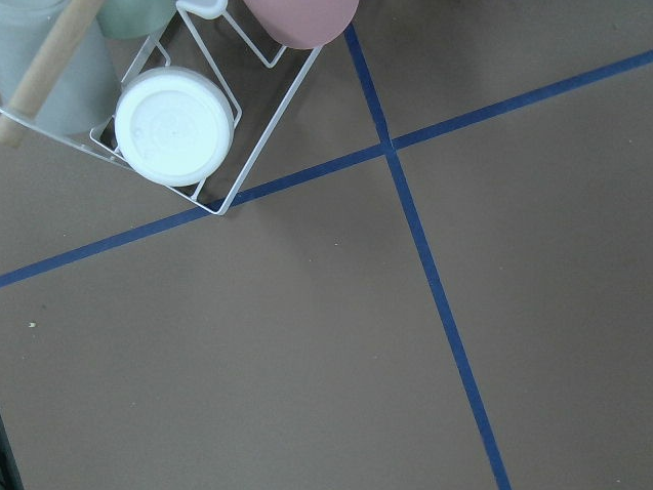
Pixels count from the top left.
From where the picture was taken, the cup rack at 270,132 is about 40 cm away.
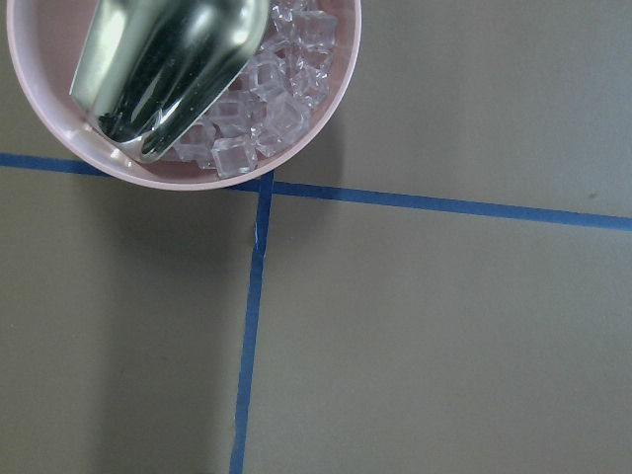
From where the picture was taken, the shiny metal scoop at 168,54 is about 28 cm away.
